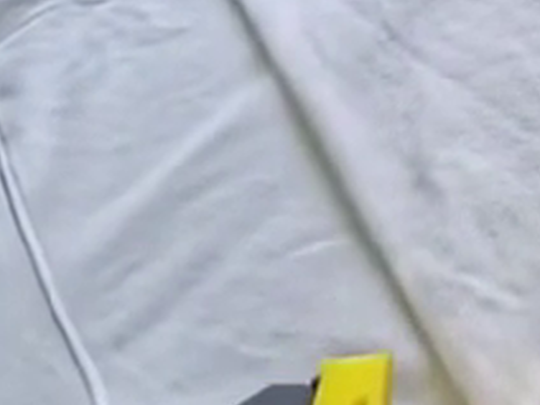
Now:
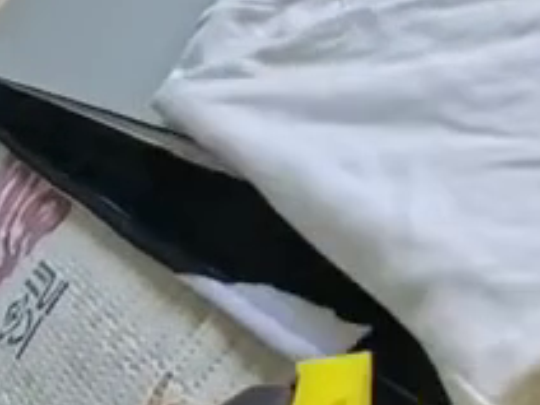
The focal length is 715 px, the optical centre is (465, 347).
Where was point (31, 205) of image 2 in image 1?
out of view
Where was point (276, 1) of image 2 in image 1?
out of view
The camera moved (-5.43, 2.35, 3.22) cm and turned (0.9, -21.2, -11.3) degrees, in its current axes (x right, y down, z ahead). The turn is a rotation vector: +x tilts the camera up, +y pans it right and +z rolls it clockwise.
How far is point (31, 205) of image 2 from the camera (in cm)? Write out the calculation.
In image 1: out of view, so can't triangulate
Depth by eye ≈ 87.8 cm
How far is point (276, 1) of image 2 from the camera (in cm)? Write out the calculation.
In image 1: out of view, so can't triangulate
Depth by eye ≈ 72.4 cm
